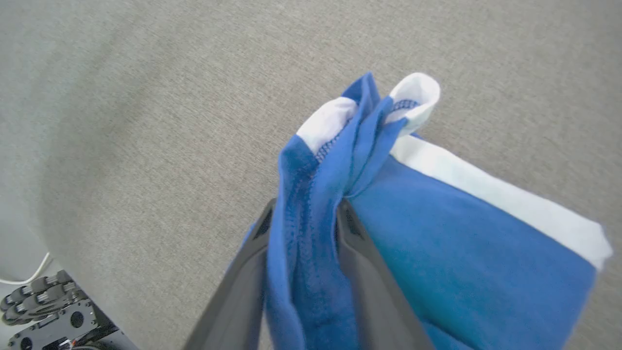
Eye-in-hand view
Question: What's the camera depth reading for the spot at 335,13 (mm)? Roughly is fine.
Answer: Roughly 178 mm

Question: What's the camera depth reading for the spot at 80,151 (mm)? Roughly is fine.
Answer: Roughly 181 mm

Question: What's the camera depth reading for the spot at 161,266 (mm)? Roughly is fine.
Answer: Roughly 161 mm

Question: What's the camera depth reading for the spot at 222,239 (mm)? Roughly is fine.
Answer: Roughly 154 mm

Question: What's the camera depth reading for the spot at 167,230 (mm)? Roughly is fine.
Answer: Roughly 162 mm

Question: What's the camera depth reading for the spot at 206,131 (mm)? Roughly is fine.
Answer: Roughly 165 mm

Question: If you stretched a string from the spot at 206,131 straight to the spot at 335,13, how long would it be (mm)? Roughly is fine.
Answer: Roughly 129 mm

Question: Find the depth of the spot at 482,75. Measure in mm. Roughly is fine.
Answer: Roughly 159 mm

